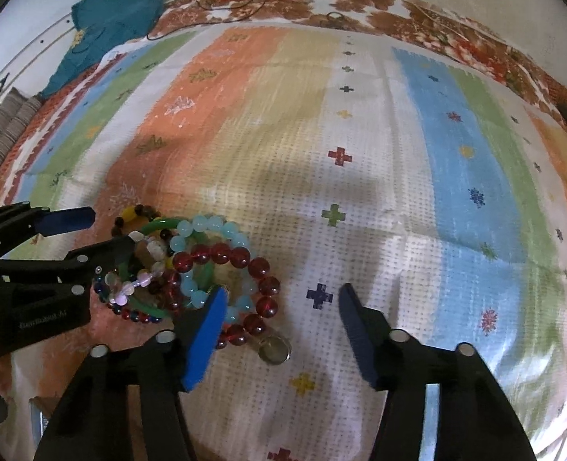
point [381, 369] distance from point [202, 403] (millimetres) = 122
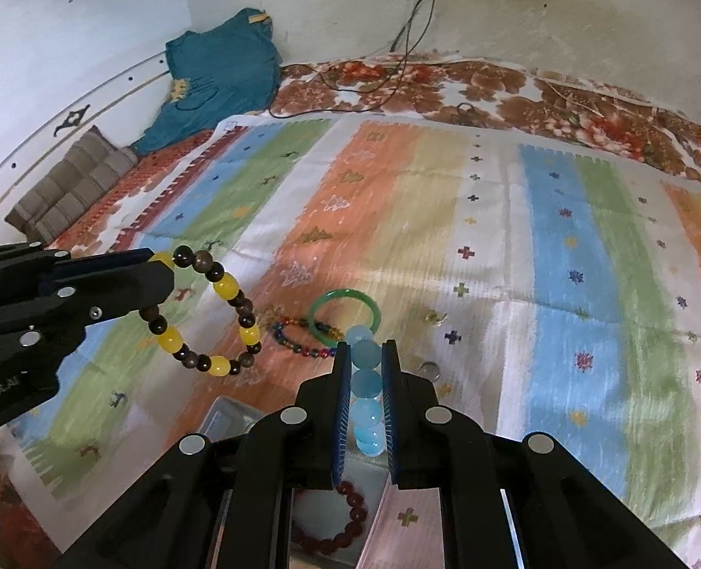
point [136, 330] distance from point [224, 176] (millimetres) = 341
